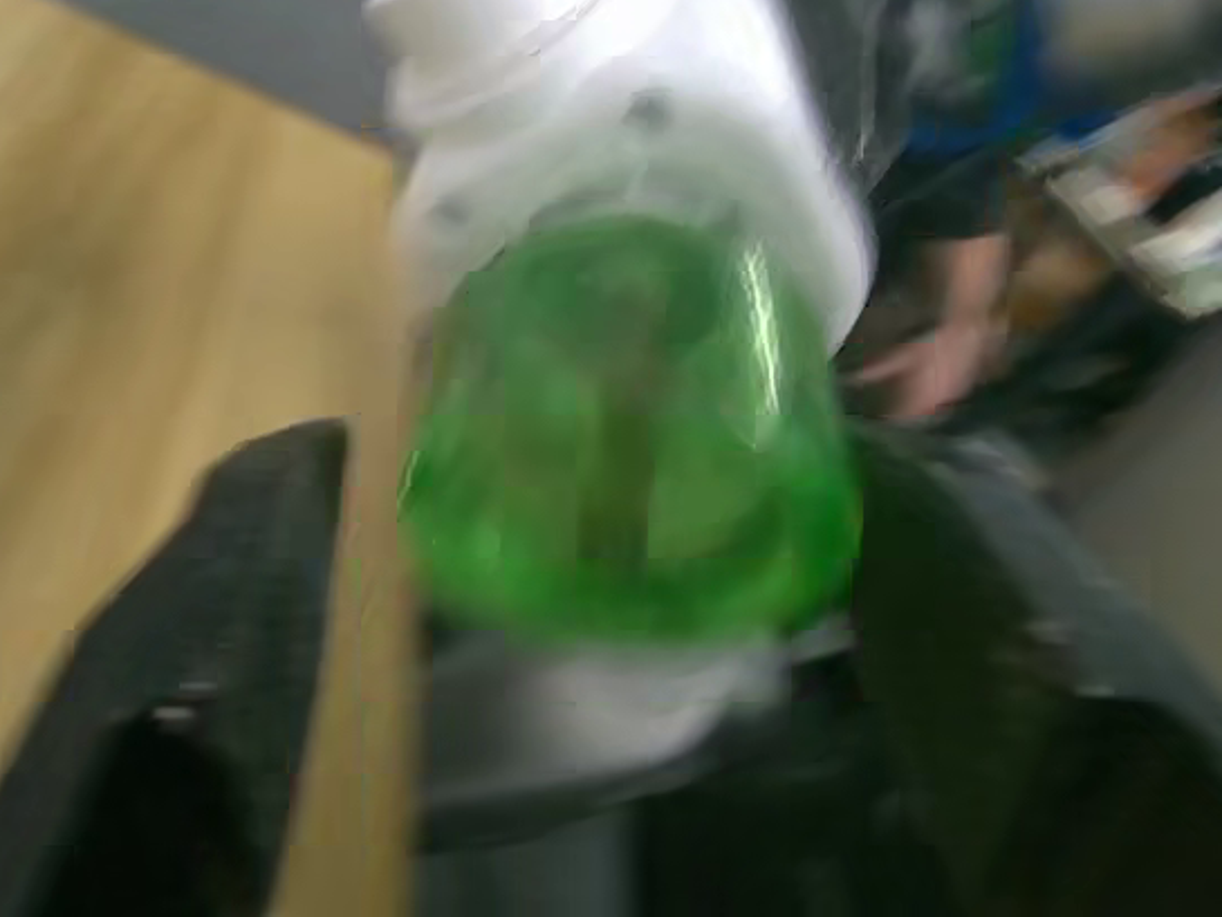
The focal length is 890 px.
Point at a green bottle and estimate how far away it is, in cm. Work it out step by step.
Location: (626, 469)
Endpoints: (628, 214), (628, 640)
Apparent size = 640 - 214 = 426 px
True size ~ 4.0 cm
Depth = focal length * true size / apparent size = 890 * 4.0 / 426 = 8.4 cm
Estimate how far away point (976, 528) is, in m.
0.07
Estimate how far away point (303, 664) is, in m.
0.07
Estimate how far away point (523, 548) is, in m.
0.08
